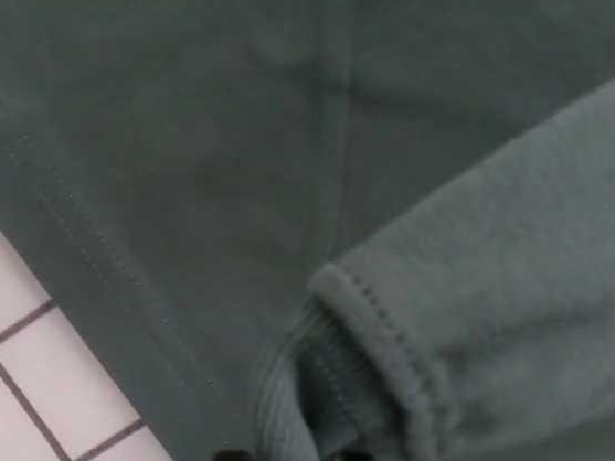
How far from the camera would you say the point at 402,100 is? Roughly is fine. I'd say 0.25 metres.
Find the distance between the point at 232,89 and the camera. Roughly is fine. 0.25 metres, roughly.
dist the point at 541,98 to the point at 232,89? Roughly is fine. 0.07 metres
